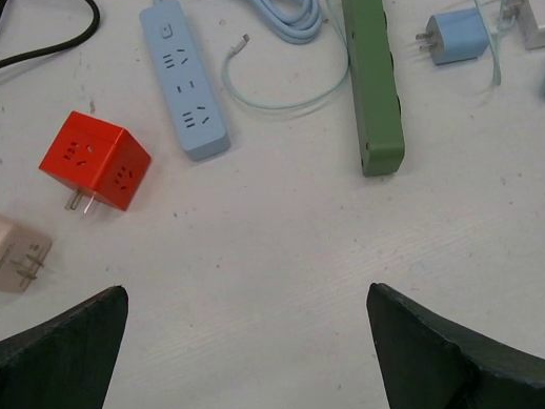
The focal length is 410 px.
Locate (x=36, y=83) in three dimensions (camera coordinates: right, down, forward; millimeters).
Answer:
(-254, -130, 441)

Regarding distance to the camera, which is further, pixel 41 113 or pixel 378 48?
pixel 41 113

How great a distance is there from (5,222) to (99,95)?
0.540 feet

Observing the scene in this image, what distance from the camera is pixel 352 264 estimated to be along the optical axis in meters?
0.340

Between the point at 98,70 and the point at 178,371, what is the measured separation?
0.317 m

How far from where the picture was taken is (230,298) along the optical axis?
0.342 m

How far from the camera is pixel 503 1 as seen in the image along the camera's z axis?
401 millimetres

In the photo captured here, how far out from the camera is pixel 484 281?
32.4 centimetres

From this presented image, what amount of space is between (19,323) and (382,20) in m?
0.416

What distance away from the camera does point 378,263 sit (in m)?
0.338

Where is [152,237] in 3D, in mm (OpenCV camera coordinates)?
(-109, 30, 368)

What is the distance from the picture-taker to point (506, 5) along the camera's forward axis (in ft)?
1.331

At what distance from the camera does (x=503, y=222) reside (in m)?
0.338

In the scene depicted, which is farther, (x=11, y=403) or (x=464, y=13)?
(x=464, y=13)

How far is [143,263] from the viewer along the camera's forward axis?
36.1 cm

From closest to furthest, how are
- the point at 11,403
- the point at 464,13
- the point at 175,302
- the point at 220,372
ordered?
1. the point at 11,403
2. the point at 220,372
3. the point at 175,302
4. the point at 464,13

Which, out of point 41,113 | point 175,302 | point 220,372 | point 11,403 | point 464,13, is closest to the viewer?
point 11,403

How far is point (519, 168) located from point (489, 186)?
0.031 metres

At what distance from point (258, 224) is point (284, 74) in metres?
0.156

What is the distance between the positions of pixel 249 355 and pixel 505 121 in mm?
302

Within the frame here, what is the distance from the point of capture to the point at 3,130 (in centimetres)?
42.6

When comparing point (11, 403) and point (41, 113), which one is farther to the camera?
point (41, 113)

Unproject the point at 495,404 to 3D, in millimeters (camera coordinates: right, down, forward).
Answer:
(38, 34, 67)
